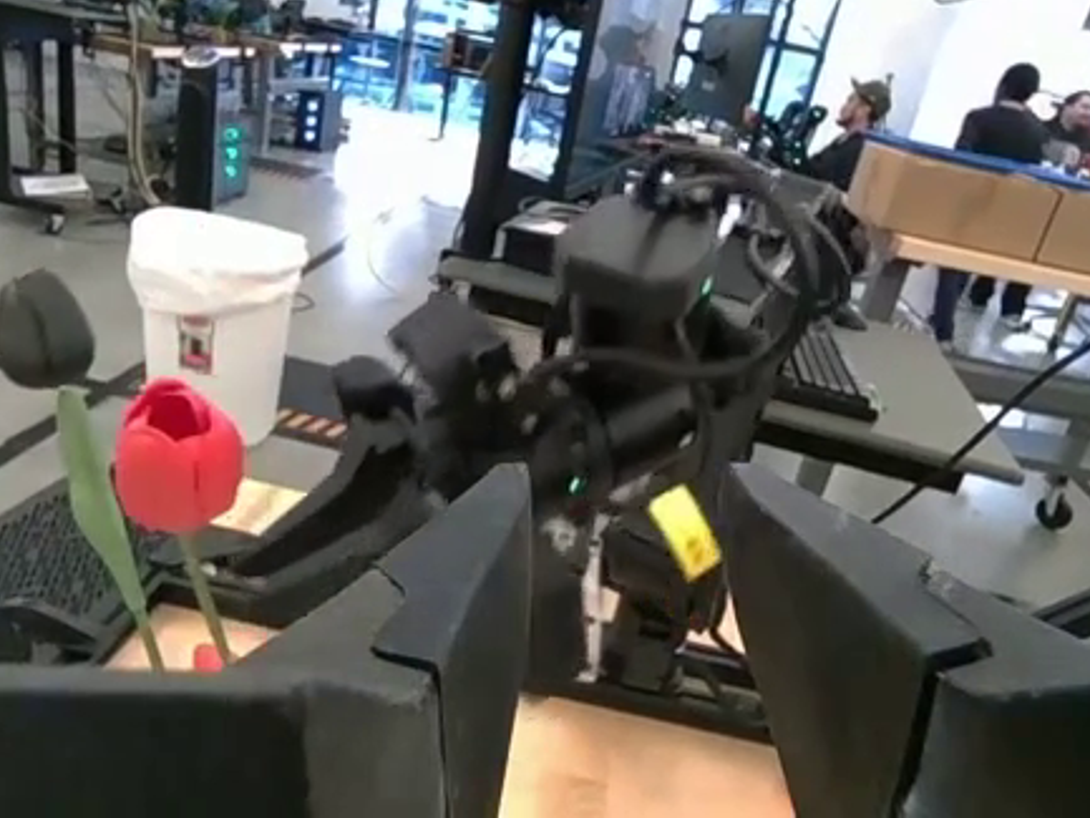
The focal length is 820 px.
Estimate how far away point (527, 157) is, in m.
1.067
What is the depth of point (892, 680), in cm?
6.6
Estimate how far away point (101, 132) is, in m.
4.529
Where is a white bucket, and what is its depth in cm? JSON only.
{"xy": [215, 265], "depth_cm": 209.2}
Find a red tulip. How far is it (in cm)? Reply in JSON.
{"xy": [172, 406], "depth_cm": 26.5}
